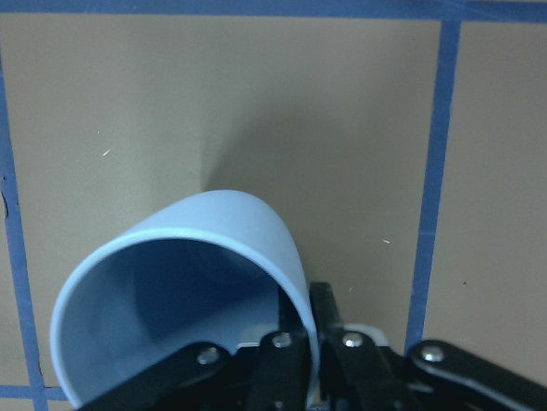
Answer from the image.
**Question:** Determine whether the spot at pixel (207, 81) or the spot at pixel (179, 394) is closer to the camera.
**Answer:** the spot at pixel (179, 394)

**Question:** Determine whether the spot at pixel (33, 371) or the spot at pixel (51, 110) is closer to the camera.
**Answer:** the spot at pixel (51, 110)

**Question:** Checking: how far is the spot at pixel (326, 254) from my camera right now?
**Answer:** 236 mm

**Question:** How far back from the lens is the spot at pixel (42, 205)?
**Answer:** 235 mm

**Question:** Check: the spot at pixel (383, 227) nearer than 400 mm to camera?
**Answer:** yes

